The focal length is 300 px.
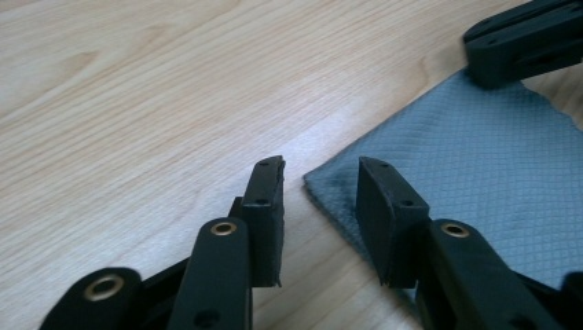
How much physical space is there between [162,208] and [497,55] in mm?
149

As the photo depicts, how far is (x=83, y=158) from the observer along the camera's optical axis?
11.5cm

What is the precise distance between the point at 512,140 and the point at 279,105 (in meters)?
0.11

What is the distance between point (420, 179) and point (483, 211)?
0.03m

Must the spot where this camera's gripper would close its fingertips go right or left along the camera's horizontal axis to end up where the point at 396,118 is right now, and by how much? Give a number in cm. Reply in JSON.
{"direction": "right", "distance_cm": 3.7}

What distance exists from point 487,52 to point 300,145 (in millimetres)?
90

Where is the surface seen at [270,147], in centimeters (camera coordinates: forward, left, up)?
(12.4, 0.9, 0.7)

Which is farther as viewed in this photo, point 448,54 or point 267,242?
point 448,54

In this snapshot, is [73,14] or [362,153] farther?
[73,14]

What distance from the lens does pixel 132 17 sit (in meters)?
0.15

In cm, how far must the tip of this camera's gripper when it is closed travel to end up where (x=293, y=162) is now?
1.5

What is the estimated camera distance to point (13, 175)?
0.11m

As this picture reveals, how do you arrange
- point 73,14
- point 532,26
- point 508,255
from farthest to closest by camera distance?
point 73,14 → point 532,26 → point 508,255

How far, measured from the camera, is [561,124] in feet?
0.45

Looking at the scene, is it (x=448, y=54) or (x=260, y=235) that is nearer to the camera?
(x=260, y=235)

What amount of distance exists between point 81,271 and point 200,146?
0.191 ft

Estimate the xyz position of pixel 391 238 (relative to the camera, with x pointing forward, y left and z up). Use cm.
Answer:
(7.1, -2.4, -1.7)

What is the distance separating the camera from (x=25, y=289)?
0.09 metres

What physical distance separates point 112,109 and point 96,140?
16 millimetres

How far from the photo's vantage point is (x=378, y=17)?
171mm

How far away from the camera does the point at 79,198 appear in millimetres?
107

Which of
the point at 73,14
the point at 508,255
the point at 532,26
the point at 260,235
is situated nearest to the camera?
the point at 260,235

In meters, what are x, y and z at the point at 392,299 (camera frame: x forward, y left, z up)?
(0.100, -0.034, -0.045)

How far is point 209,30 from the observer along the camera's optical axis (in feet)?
0.51

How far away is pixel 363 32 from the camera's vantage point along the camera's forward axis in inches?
6.45

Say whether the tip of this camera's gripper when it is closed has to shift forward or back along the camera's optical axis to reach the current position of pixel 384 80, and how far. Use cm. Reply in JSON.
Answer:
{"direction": "forward", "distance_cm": 3.4}

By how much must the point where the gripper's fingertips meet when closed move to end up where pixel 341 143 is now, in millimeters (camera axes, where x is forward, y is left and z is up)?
(14, -12, 17)
